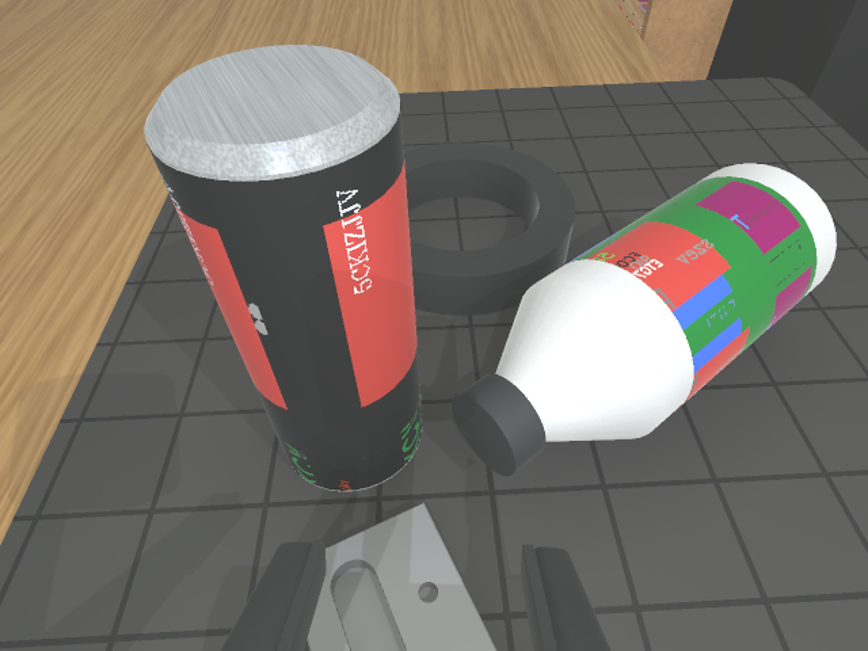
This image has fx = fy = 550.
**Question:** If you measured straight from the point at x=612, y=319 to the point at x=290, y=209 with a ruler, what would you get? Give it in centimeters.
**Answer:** 10.4

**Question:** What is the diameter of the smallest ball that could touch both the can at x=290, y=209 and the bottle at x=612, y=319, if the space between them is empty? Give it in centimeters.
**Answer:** 1.2

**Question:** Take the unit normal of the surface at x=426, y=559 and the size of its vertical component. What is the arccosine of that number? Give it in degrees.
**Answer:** 0

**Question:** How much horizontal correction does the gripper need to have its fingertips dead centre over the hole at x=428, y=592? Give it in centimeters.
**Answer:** 1.4

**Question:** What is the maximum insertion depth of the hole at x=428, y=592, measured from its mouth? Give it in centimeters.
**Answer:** 0.5

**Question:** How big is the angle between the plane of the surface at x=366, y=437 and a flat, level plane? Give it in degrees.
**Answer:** 90

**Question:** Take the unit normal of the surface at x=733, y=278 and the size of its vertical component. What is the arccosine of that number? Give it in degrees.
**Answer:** 37

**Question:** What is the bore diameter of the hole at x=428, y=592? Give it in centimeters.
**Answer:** 0.6

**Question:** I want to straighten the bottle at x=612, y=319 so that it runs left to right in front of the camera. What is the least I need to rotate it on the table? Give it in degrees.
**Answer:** 38

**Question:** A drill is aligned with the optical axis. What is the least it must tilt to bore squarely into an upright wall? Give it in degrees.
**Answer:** 48

